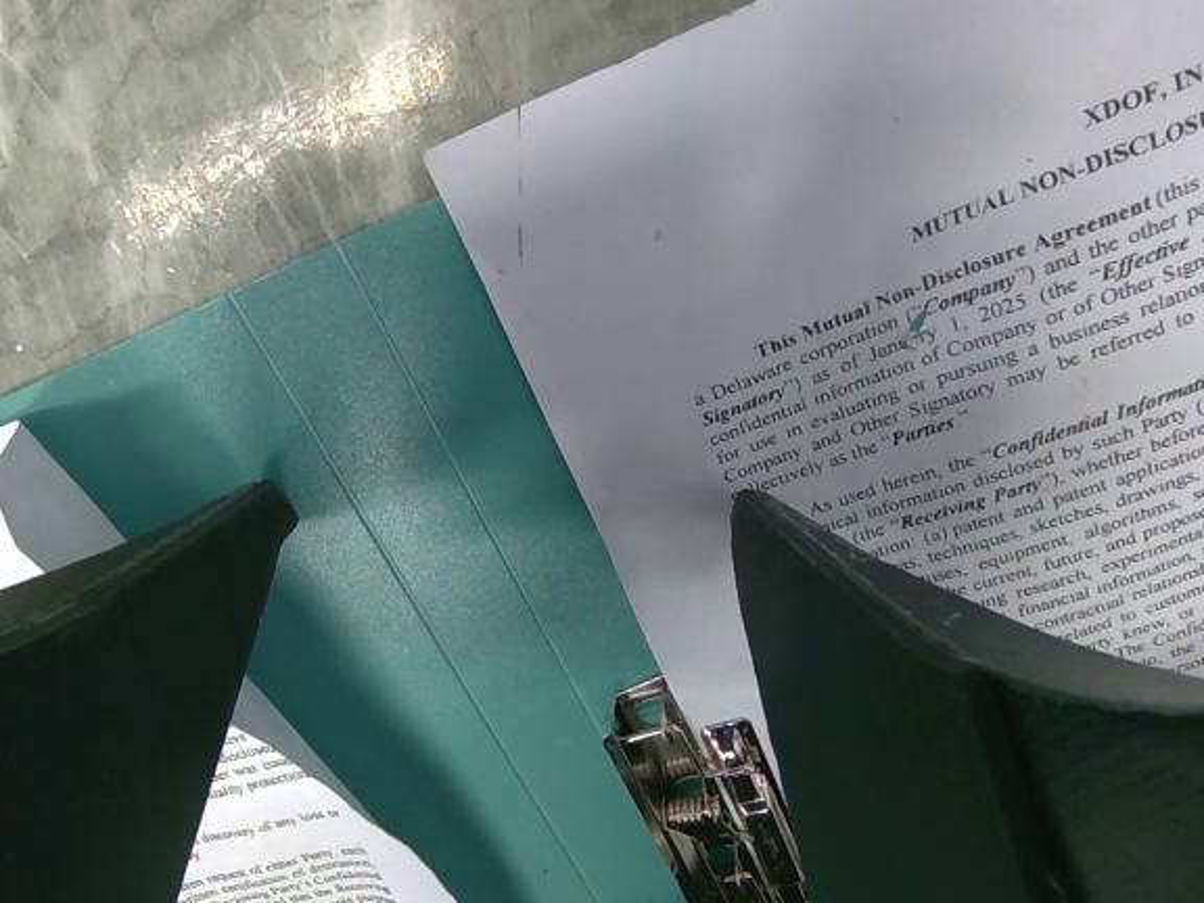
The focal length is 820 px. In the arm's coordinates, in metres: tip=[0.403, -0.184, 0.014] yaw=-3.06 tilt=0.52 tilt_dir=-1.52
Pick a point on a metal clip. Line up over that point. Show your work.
Metal clip: at (705, 793)
Spot straight below the gripper: (500, 498)
Error right in the image: about 0.044 m
Error up in the image: about -0.073 m
Image right, in the arm's axes = (cos(yaw), sin(yaw)) = (cos(-3.06), sin(-3.06)) = (-0.997, -0.082)
Image up, in the arm's axes = (-sin(yaw), cos(yaw)) = (0.082, -0.997)
Move = error right * image right + error up * image up = 0.044 * (-0.997, -0.082) + (-0.073) * (0.082, -0.997) = (-0.050, 0.069) m
Goal = tip + move = (0.403, -0.184) + (-0.050, 0.069) = (0.353, -0.115) m
Distance to move = sqrt((-0.050)^2 + 0.069^2) = 0.085 m
Lined up to begin with (within 0.02 m)? 0.085 >= 0.02, so no
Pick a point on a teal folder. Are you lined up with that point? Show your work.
Teal folder: at (448, 642)
Spot straight below the gripper: (500, 498)
Error right in the image: about -0.011 m
Error up in the image: about -0.033 m
Image right, in the arm's axes = (cos(yaw), sin(yaw)) = (cos(-3.06), sin(-3.06)) = (-0.997, -0.082)
Image up, in the arm's axes = (-sin(yaw), cos(yaw)) = (0.082, -0.997)
Move = error right * image right + error up * image up = -0.011 * (-0.997, -0.082) + (-0.033) * (0.082, -0.997) = (0.008, 0.034) m
Goal = tip + move = (0.403, -0.184) + (0.008, 0.034) = (0.411, -0.150) m
Distance to move = sqrt(0.008^2 + 0.034^2) = 0.035 m
Lined up (within 0.02 m)? 0.035 >= 0.02, so no
